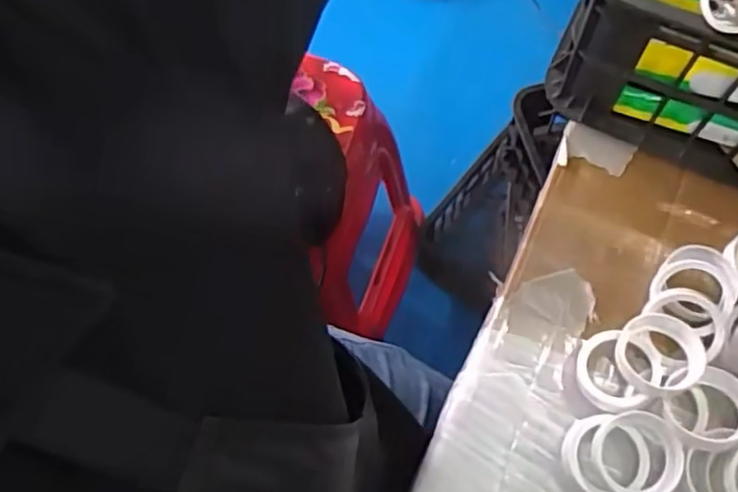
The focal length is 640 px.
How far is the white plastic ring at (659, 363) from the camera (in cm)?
42.1
